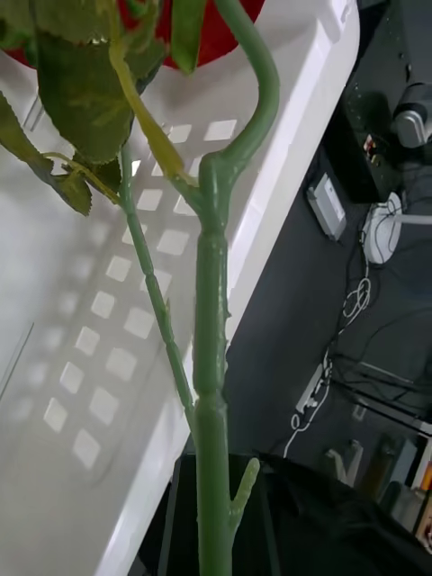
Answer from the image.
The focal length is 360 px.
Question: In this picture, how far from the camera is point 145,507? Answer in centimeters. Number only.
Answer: 18.1

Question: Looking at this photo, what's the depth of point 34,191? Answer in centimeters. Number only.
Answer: 20.9

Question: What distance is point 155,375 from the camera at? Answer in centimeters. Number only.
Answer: 18.6

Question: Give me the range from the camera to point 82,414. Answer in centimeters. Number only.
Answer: 20.9

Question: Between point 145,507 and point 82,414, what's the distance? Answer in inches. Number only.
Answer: 2.5

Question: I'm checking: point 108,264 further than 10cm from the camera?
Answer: Yes.

